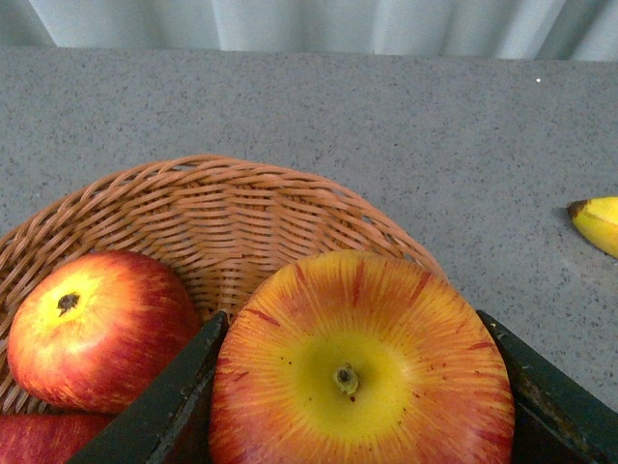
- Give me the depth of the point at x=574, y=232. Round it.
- 0.26 m
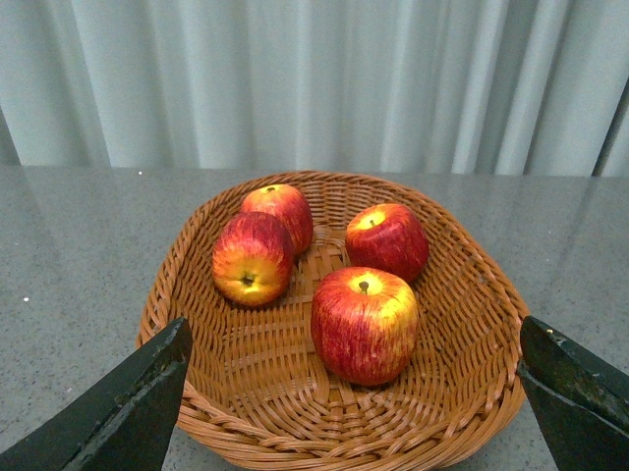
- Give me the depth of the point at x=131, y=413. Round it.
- 0.07 m
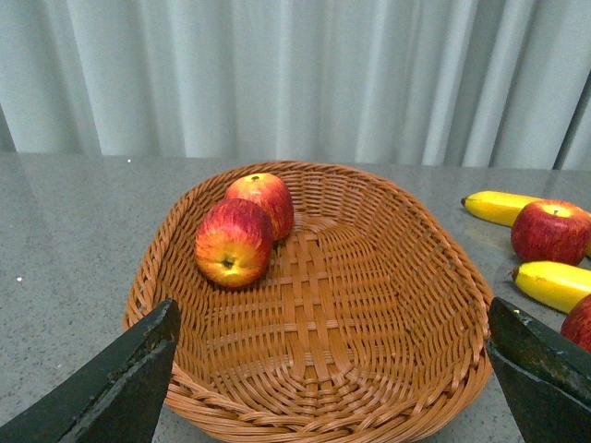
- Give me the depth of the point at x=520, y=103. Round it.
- 0.62 m
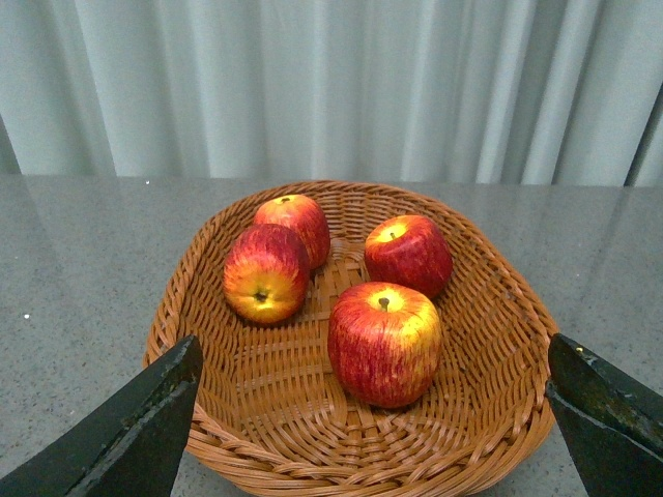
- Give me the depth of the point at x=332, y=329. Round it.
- 0.25 m
